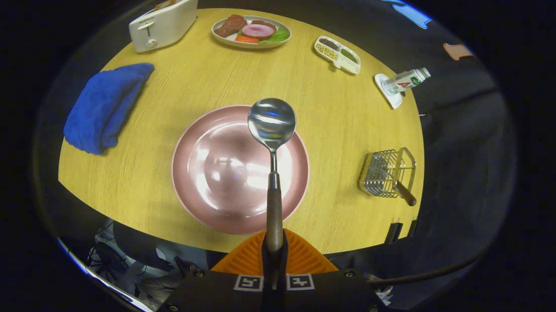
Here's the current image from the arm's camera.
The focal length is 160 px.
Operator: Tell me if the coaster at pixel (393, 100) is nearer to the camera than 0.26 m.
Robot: Nope.
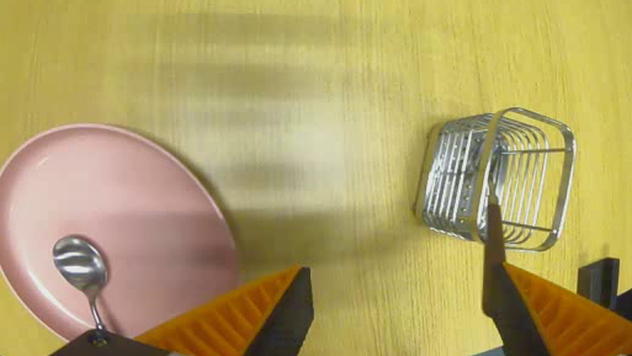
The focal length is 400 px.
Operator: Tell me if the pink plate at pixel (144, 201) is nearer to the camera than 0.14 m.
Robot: Nope.
